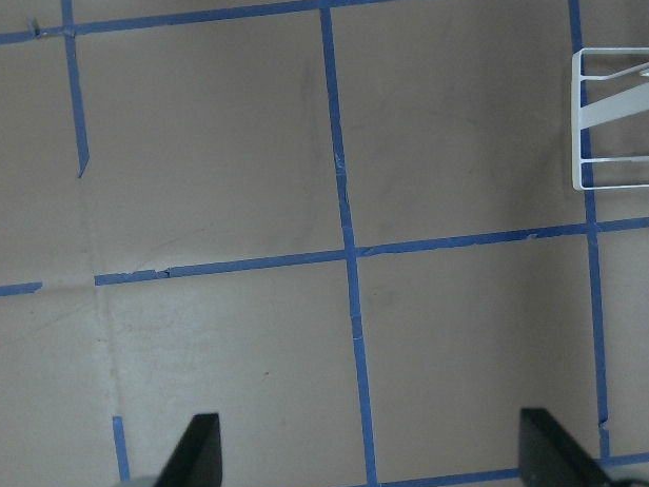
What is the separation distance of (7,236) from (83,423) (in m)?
0.20

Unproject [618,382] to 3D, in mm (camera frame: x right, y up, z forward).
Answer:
(293, -138, 483)

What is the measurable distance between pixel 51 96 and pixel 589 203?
527 millimetres

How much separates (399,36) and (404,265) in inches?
8.57

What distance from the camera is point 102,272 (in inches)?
18.81

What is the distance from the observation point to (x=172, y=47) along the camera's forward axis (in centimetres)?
46.5

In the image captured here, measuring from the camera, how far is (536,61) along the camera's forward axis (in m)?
0.47

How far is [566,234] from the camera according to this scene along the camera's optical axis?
0.47 metres

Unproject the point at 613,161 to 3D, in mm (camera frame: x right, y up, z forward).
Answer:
(279, 79, 469)

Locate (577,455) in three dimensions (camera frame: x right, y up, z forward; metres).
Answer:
(0.060, -0.050, 0.115)

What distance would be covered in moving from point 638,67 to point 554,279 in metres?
0.22

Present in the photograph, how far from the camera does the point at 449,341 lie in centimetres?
48.1

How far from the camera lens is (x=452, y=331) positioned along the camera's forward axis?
48.1cm

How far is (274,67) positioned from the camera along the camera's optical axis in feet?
1.53

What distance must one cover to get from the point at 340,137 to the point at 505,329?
9.72 inches

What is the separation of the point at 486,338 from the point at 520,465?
35.3 centimetres

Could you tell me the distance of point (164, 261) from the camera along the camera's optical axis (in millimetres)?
477

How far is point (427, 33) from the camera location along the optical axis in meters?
0.46
